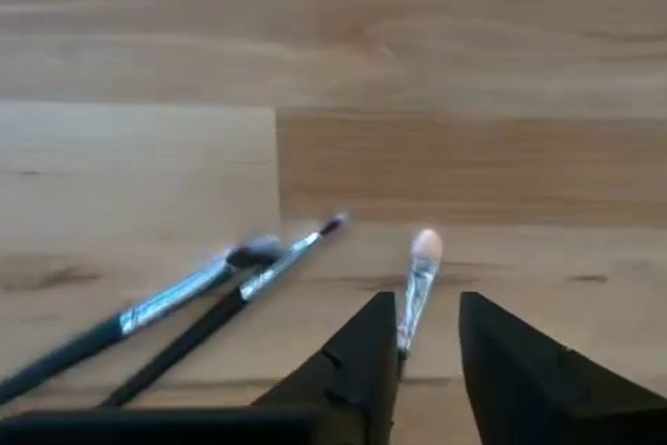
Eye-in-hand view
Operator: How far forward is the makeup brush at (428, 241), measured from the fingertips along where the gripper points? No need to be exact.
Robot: 3 centimeters
